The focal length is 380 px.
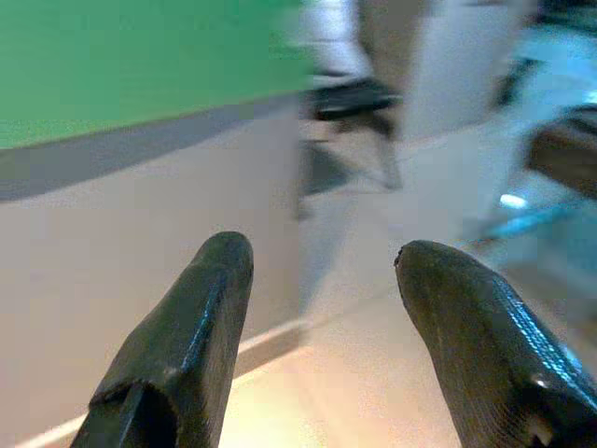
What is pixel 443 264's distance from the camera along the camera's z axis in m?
0.083

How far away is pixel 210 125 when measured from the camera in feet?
1.547

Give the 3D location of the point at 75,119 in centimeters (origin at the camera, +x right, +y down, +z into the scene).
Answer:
(-22.0, -10.2, 36.9)

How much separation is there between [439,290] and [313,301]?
0.947 m

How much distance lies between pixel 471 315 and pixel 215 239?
2.39 inches

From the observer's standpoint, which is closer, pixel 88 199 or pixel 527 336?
pixel 527 336

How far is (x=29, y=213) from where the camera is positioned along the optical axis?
418mm

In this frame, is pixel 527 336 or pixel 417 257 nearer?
pixel 527 336

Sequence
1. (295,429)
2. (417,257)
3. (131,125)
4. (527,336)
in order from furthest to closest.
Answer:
(295,429) → (131,125) → (417,257) → (527,336)

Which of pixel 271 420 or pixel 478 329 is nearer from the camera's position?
pixel 478 329

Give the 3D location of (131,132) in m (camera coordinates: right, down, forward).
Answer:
(-0.190, -0.103, 0.425)

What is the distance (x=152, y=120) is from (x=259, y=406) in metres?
0.638

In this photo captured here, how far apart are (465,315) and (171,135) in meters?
0.442

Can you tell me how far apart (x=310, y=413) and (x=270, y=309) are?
0.781ft

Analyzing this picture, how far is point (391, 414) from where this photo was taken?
810 millimetres

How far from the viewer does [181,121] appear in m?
0.448

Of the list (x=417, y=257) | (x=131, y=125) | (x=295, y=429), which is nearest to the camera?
(x=417, y=257)

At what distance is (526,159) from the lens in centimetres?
103.3

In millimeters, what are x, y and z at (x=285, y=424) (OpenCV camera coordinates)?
(-32, 416, 789)

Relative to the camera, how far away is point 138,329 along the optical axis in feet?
0.210

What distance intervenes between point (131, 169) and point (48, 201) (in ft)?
0.310

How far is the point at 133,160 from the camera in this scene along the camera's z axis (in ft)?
1.466

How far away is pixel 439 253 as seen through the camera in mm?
88
